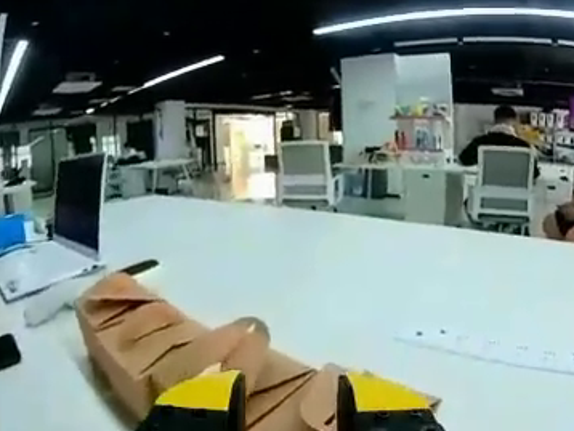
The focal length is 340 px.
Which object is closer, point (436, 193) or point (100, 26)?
point (436, 193)

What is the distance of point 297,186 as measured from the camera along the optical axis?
284.3cm

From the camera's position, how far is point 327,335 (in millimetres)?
429

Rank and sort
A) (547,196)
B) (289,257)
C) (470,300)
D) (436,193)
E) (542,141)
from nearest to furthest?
(470,300) → (289,257) → (547,196) → (436,193) → (542,141)

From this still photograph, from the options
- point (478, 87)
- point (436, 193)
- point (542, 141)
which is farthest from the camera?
point (478, 87)

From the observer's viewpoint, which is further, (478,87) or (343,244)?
(478,87)

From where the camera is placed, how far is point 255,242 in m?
0.851

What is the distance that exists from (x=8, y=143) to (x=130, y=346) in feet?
21.411

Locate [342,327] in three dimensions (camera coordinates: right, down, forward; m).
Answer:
(0.077, 0.156, 0.447)

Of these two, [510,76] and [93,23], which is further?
[510,76]

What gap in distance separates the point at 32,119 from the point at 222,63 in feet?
11.873

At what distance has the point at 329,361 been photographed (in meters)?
0.373

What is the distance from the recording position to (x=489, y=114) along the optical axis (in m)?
4.851

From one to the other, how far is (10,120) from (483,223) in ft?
23.197

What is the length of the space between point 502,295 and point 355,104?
5212 millimetres

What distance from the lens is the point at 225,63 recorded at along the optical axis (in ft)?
16.409

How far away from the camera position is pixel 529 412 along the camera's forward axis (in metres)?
0.229

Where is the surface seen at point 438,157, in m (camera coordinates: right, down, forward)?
(1.596, -0.611, 3.278)

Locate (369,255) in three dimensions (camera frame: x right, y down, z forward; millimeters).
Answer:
(182, 89, 728)

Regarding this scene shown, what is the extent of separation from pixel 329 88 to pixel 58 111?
15.917 ft

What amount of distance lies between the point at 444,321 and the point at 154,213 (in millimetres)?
1121

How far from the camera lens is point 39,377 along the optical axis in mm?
304

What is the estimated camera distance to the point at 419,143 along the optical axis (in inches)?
141.79
